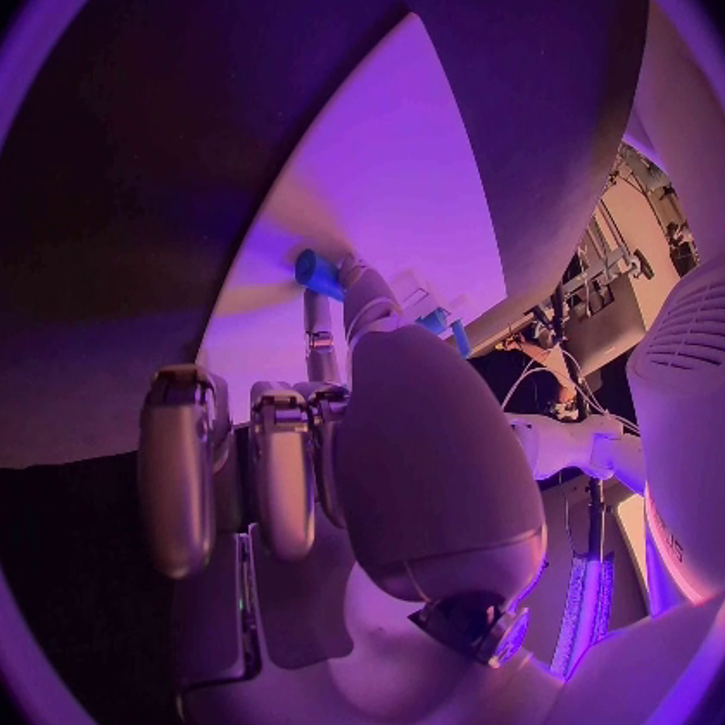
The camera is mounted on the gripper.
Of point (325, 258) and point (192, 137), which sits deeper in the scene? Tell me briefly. The farther one is point (325, 258).
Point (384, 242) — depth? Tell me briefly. Somewhere near 0.121 meters.
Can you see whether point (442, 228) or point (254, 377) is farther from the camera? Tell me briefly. Point (254, 377) is further away.
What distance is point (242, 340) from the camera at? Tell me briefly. About 0.145 meters.
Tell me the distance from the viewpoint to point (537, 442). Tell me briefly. Maybe 0.361 meters.
